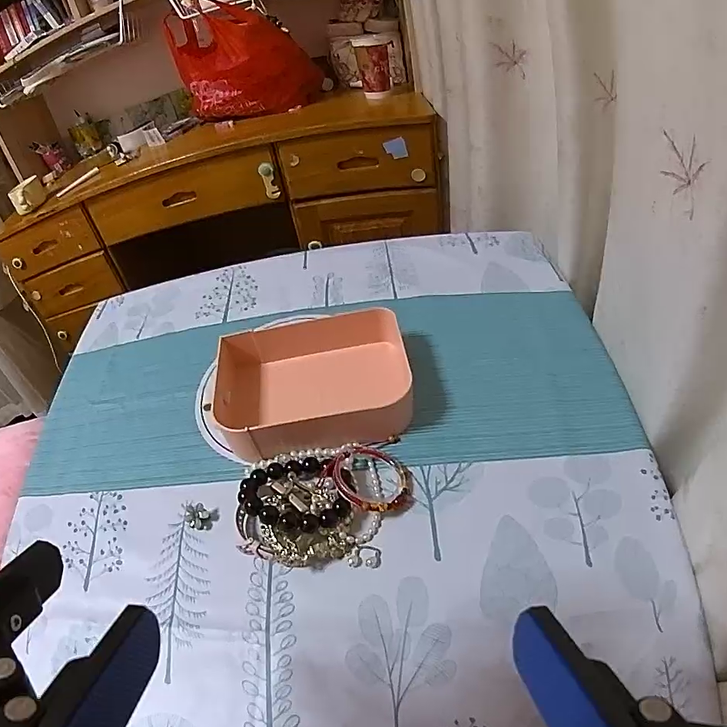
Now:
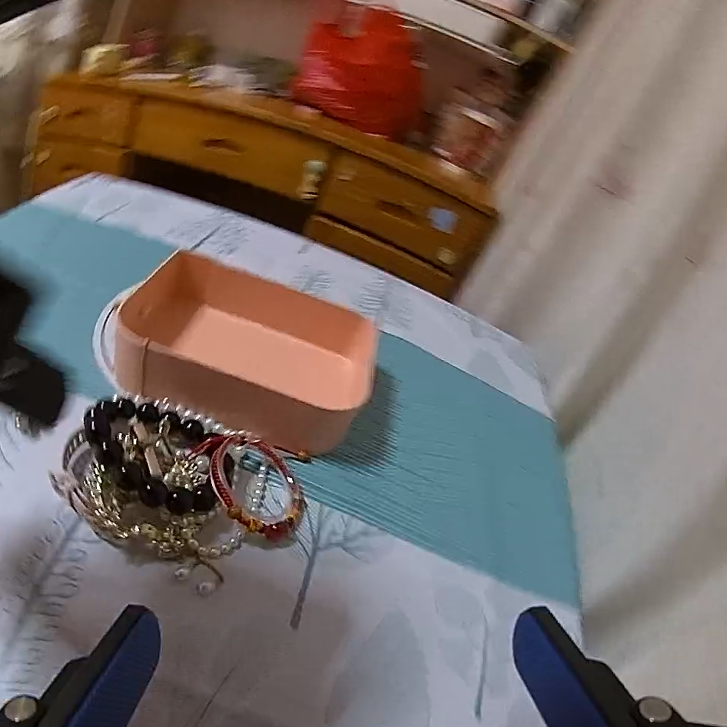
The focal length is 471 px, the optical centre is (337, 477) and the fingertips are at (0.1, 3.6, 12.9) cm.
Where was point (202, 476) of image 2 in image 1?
[333, 492]
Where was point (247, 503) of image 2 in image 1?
[371, 493]
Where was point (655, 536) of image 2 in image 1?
[675, 371]
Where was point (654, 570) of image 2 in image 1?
[687, 400]
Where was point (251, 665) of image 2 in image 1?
[421, 597]
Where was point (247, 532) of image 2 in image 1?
[380, 514]
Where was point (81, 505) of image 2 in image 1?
[268, 554]
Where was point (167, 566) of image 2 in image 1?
[341, 561]
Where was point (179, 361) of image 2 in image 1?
[276, 427]
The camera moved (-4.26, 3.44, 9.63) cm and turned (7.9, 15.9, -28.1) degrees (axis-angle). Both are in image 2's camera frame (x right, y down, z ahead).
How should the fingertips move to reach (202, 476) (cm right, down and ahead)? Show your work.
In image 1: (333, 492)
Lens distortion: small
Corrected for the turn = (333, 492) rotated by (-7.9, -15.9, 28.1) degrees = (179, 521)
Parallax in y = 521 − 476 = 45 px
Pixels from centre = 521 − 477 = 44 px
Depth = (focal length × move down − pixels from centre × move ahead) ÷ parallax = (471 × 3.44 − 44 × 9.63) ÷ 45 = (1620.24 − 423.72) ÷ 45 = 1196.52 ÷ 45 = 26.6 cm
Right of the camera ≈ -7.9 cm
Down from the camera ≈ -0.1 cm
Offset = (right, down, depth) − fingertips = (-7.9, -0.1, 26.6) − (0.1, 3.6, 12.9) = (-8.0, -3.7, 13.7) cm
Between the fingers? no
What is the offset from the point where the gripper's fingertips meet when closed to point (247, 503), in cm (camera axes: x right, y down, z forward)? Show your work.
In image 1: (371, 493)
Lens distortion: small
Corrected for the turn = (371, 493) rotated by (-7.9, -15.9, 28.1) degrees = (215, 540)
Parallax in y = 540 − 503 = 37 px
Pixels from centre = 540 − 477 = 63 px
Depth = (focal length × move down − pixels from centre × move ahead) ÷ parallax = (471 × 3.44 − 63 × 9.63) ÷ 37 = (1620.24 − 606.69) ÷ 37 = 1013.55 ÷ 37 = 27.4 cm
Right of the camera = (x − centre x) × depth ÷ focal length = (247 − 337) × 27.4 ÷ 471 = -5.2 cm
Down from the camera = (y − centre y) × depth ÷ focal length = (503 − 477) × 27.4 ÷ 471 = 1.5 cm
Offset = (right, down, depth) − fingertips = (-5.2, 1.5, 27.4) − (0.1, 3.6, 12.9) = (-5.3, -2.1, 14.5) cm
Between the fingers? no
